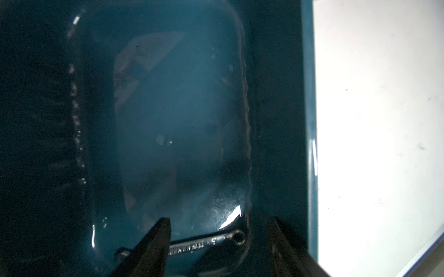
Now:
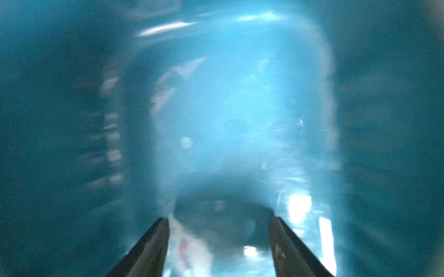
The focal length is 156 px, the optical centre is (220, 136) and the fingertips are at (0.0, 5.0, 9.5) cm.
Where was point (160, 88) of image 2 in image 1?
[122, 80]
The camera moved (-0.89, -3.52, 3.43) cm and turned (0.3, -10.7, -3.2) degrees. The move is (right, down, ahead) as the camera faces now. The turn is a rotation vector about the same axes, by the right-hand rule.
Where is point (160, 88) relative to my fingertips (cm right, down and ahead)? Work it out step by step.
Same point in image 1: (122, 80)
Lens distortion: small, but non-square pixels can throw off triangulation
Estimated depth ≈ 10.4 cm
Right of the camera ≈ -4.0 cm
Down from the camera ≈ -3.0 cm
Offset = (right, down, depth) - fingertips = (-4.0, -3.0, 10.4) - (0.0, 5.0, 9.5) = (-4.0, -8.0, 0.9) cm
Is that point where the fingertips would close? no
